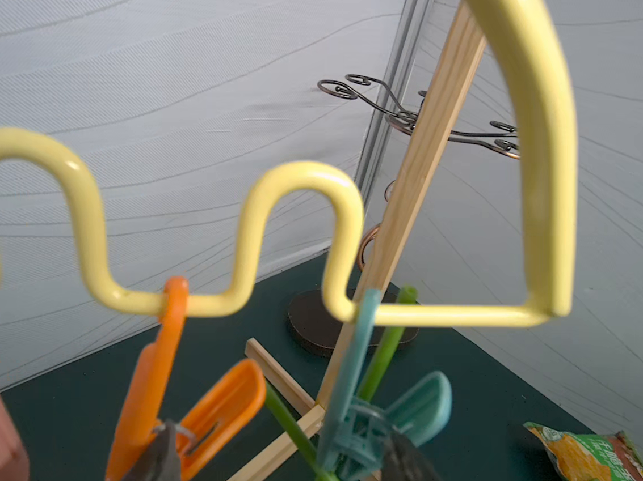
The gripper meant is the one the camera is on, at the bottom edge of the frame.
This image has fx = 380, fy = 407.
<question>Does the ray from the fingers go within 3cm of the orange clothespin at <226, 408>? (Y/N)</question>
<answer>Y</answer>
